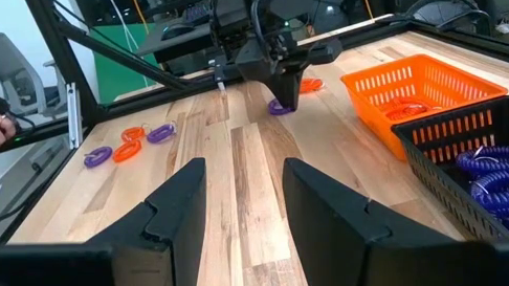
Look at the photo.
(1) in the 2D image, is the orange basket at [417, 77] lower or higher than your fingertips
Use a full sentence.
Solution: The orange basket at [417, 77] is higher in the 2D image.
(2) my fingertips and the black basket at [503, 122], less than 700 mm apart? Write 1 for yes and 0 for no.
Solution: 1
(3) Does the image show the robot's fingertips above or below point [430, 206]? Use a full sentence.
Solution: The robot's fingertips appear above point [430, 206] in the image.
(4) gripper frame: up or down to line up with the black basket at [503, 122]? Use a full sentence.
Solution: In the gripper frame, the vertical direction toward the black basket at [503, 122] is down.
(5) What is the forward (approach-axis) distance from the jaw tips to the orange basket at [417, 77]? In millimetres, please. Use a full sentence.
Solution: The forward distance from the fingertips along the gripper's axis to the orange basket at [417, 77] is 339 mm.
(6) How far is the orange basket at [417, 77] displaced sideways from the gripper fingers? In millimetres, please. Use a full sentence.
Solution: Lining my fingers up with the orange basket at [417, 77] takes a sideways move of 253 mm to the right.
